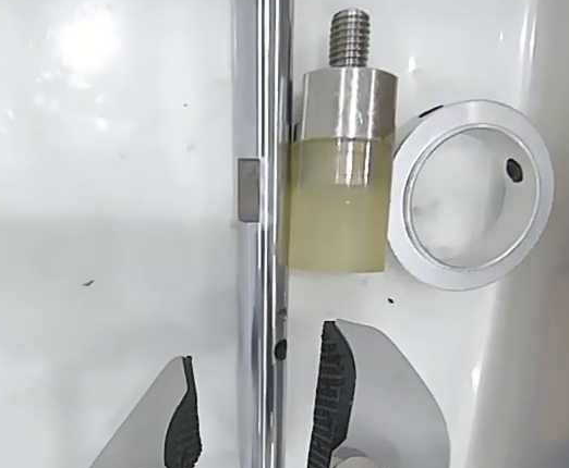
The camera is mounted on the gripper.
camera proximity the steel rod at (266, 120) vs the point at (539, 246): the steel rod at (266, 120)
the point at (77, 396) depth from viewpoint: 5.7 in
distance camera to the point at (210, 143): 5.8 in
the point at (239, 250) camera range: 5.8 in
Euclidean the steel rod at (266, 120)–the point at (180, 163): 1.0 in
